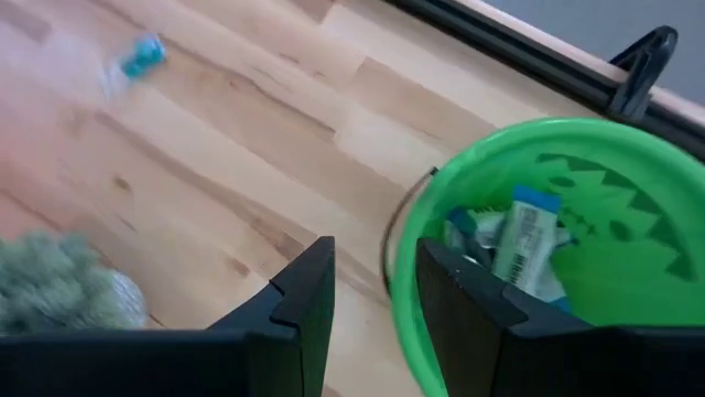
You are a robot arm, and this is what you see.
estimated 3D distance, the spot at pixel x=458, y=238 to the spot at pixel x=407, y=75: 15.3 cm
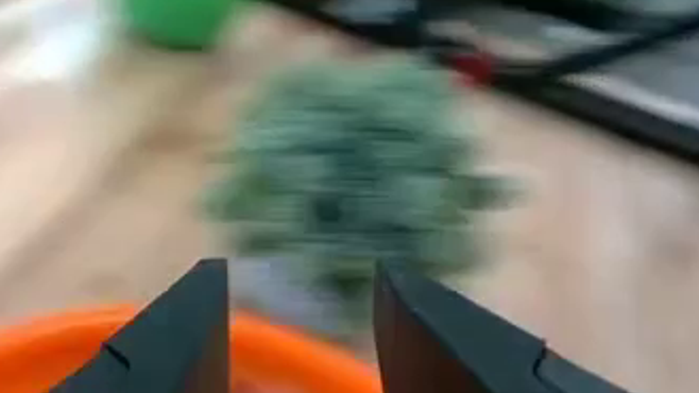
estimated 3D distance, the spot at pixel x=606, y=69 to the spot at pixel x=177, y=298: 72.1 cm
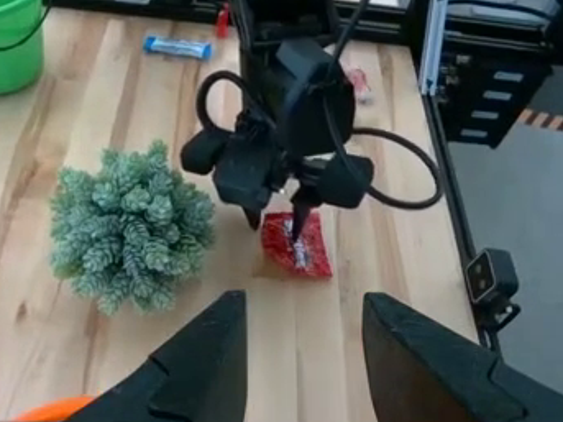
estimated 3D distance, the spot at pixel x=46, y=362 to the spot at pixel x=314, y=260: 27.4 cm
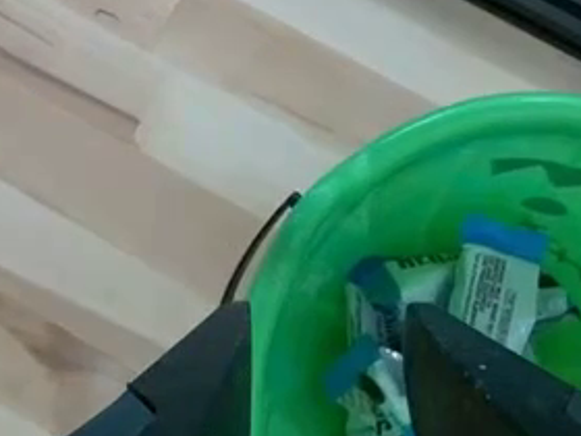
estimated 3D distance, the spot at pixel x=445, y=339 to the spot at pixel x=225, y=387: 3.0 cm
